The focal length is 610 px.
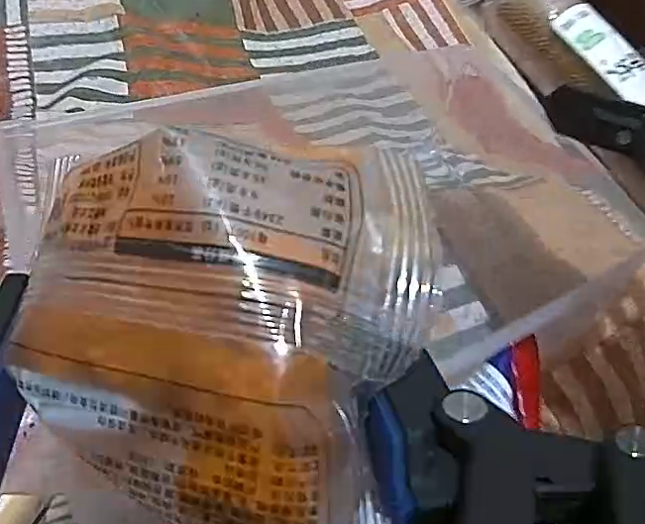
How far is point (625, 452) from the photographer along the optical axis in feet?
0.25

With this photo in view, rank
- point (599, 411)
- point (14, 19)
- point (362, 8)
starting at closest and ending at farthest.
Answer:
point (599, 411) < point (14, 19) < point (362, 8)

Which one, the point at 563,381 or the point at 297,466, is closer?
the point at 297,466

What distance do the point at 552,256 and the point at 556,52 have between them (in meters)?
0.14

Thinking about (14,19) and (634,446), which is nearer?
(634,446)

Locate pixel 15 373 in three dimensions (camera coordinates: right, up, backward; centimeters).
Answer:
(-4.7, -2.0, -8.8)

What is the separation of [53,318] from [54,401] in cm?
1.4

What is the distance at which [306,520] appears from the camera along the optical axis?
0.09 metres

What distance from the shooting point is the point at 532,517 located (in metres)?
0.07

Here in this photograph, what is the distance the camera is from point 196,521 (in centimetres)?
9.1

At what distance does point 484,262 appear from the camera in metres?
0.31

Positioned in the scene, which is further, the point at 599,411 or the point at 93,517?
the point at 599,411

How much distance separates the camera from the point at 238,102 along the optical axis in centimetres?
25.7

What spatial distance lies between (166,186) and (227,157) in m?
0.01

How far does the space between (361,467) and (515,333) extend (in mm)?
128

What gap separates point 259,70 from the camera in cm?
49.9

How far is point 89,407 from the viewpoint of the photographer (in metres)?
0.09

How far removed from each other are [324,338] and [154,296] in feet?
0.08

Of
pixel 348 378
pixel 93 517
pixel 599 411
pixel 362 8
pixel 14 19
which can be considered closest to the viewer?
pixel 348 378

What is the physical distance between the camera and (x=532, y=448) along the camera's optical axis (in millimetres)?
79

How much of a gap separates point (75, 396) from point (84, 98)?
0.38m

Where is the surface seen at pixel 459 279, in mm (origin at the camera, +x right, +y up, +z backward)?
(69, -11, -302)

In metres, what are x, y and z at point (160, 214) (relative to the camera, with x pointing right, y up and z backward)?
(-0.025, 0.007, -0.092)
